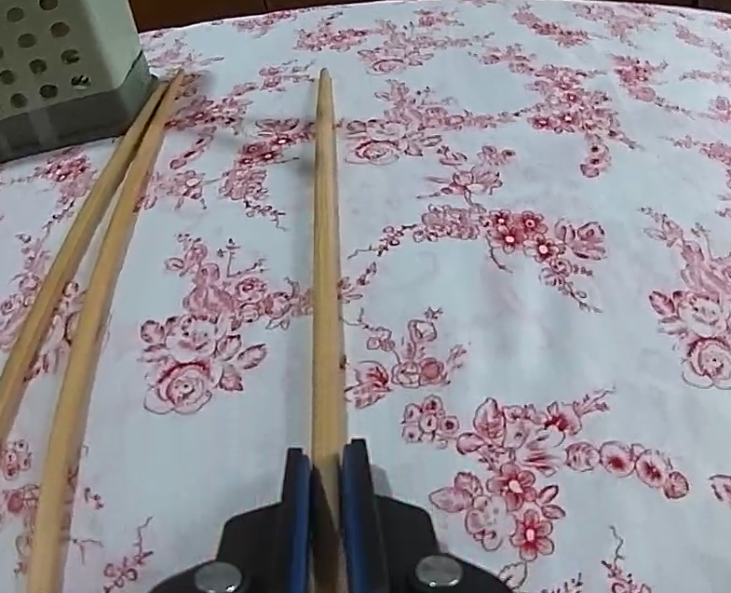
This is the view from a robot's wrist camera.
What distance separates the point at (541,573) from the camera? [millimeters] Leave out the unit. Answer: 108
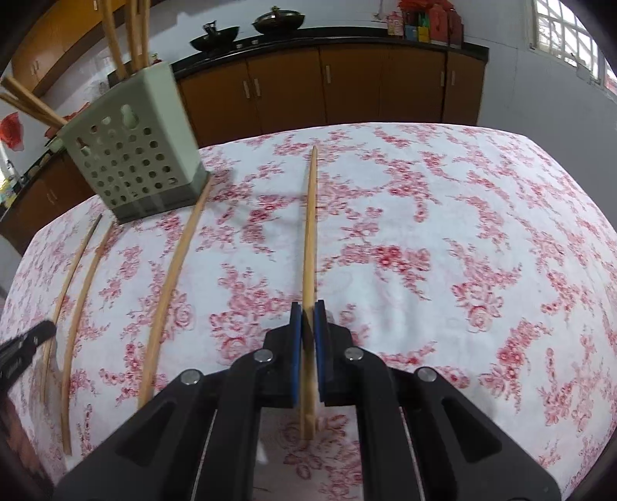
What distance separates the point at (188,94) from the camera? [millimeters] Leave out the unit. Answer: 943
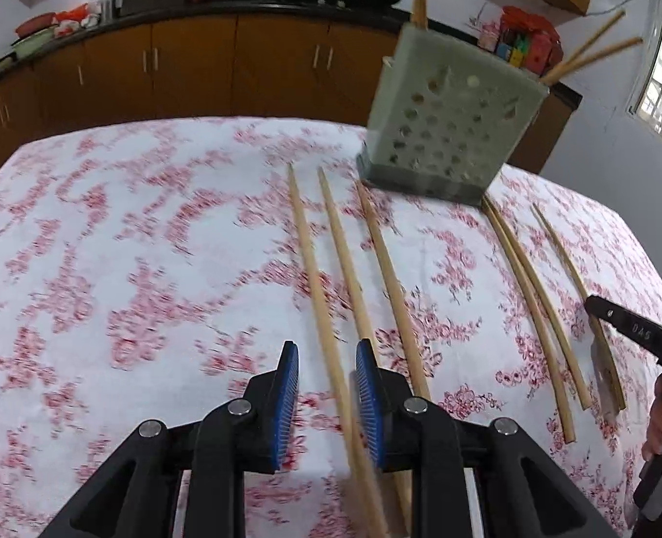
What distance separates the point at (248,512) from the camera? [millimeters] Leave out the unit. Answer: 91
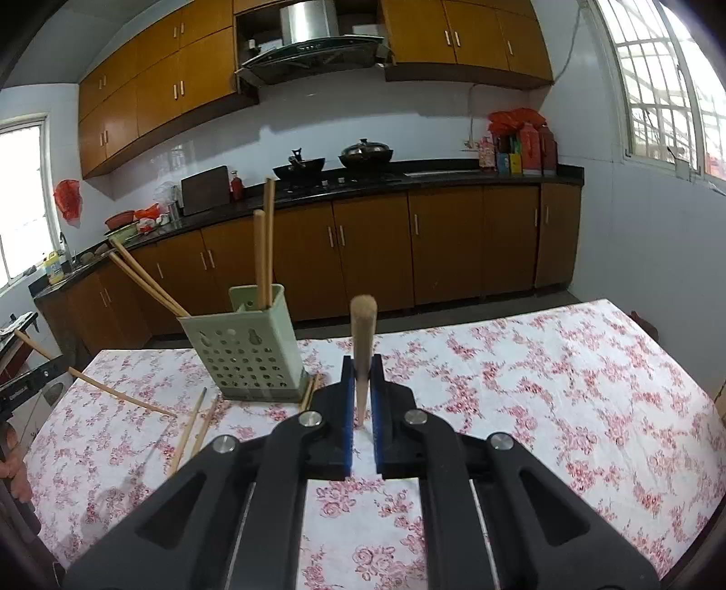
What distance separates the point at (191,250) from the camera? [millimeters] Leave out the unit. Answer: 1381
